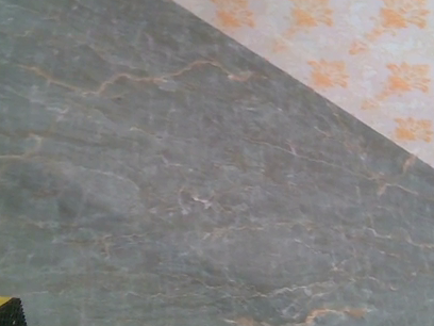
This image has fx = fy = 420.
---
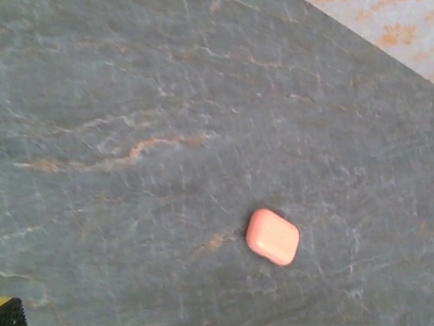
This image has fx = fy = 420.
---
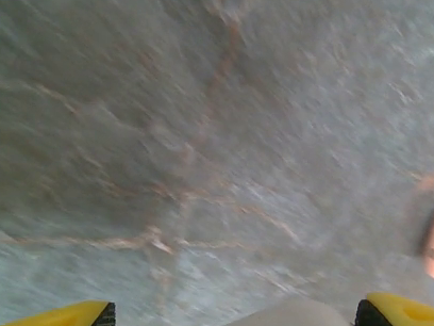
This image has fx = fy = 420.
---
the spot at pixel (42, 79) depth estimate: 3in
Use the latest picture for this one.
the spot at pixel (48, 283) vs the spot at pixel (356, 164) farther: The spot at pixel (356, 164)
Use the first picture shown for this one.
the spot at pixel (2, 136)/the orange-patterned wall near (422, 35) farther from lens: The orange-patterned wall near (422, 35)
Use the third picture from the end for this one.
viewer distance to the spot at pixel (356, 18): 18in
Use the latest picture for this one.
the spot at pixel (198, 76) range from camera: 4in
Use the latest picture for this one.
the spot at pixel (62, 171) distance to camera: 4in
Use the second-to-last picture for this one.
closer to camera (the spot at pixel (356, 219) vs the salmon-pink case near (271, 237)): The salmon-pink case near (271, 237)
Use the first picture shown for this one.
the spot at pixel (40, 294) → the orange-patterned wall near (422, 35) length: 18in
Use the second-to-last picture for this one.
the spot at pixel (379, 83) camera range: 24in
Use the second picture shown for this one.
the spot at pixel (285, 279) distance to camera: 17in
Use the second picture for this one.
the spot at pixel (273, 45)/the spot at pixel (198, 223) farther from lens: The spot at pixel (273, 45)
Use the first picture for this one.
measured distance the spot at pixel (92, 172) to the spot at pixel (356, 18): 13in
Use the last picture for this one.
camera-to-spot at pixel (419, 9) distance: 5in
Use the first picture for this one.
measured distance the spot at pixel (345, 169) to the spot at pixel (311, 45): 6in
